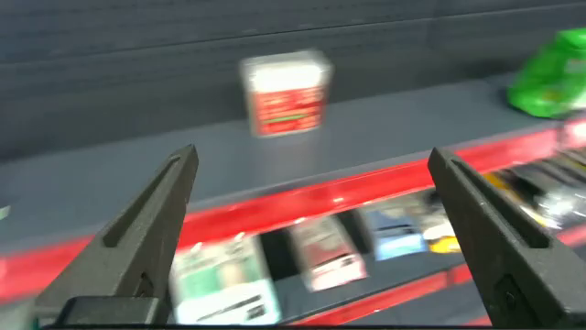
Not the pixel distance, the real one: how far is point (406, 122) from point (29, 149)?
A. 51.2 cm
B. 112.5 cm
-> A.
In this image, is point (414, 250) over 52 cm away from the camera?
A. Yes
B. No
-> A.
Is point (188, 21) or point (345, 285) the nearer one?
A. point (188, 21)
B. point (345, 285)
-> A.
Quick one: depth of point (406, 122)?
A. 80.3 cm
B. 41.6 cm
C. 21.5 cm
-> B.
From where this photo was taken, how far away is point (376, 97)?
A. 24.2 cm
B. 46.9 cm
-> B.
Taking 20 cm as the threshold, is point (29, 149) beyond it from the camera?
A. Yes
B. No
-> A.
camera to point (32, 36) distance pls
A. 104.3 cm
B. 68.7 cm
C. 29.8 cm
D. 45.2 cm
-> D.
